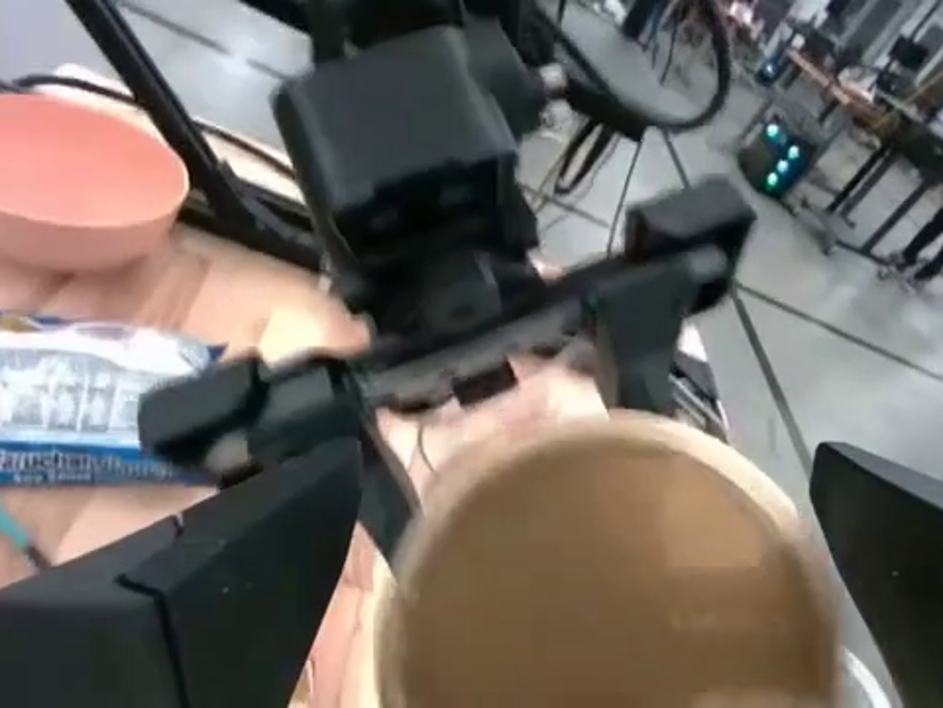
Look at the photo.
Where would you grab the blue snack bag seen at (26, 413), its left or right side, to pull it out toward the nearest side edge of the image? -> left
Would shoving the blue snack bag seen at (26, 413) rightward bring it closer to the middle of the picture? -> yes
